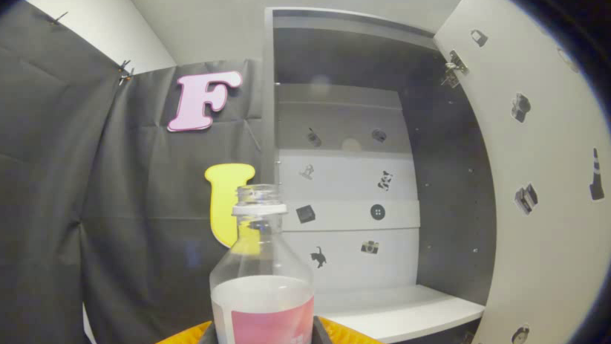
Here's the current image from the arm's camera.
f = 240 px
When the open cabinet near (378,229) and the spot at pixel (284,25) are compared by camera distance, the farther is the open cabinet near (378,229).
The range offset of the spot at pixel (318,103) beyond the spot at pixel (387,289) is 7.0 in.
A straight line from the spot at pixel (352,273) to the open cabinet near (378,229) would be 5.3 in long.
